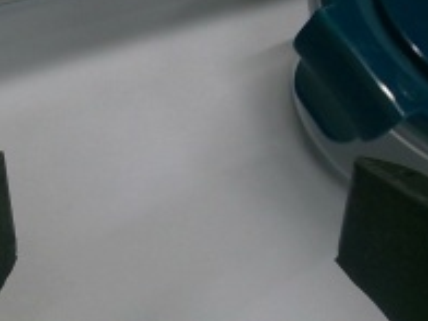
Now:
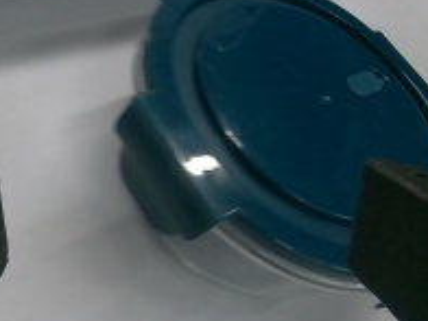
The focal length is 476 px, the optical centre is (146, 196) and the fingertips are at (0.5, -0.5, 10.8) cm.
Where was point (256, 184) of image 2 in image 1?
out of view
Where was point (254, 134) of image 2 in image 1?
out of view
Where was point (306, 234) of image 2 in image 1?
out of view
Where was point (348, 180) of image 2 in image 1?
out of view
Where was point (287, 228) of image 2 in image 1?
out of view
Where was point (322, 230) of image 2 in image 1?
out of view
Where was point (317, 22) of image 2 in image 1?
out of view
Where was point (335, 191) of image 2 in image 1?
out of view
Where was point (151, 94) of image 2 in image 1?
[330, 8]
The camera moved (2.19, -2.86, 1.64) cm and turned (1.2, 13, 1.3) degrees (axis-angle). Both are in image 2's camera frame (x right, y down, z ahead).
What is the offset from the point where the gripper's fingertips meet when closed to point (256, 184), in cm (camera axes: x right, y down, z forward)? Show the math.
Same point in image 1: out of view, so can't triangulate
Depth by eye ≈ 15.3 cm
Right of the camera = (x - centre x) · depth / focal length = (256 - 146) · 15.3 / 476 = 3.5 cm
Down from the camera = (y - centre y) · depth / focal length = (184 - 196) · 15.3 / 476 = -0.4 cm
From the fingertips = (right, down, depth) - fingertips = (3.5, -0.4, 15.3) - (0.5, -0.5, 10.8) = (3.0, 0.1, 4.5) cm
Between the fingers? no
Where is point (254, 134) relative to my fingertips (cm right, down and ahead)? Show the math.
Same point in image 1: out of view, so can't triangulate
Depth by eye ≈ 16.1 cm
Right of the camera = (x - centre x) · depth / focal length = (254 - 146) · 16.1 / 476 = 3.7 cm
Down from the camera = (y - centre y) · depth / focal length = (134 - 196) · 16.1 / 476 = -2.1 cm
From the fingertips = (right, down, depth) - fingertips = (3.7, -2.1, 16.1) - (0.5, -0.5, 10.8) = (3.2, -1.6, 5.3) cm
Between the fingers? no
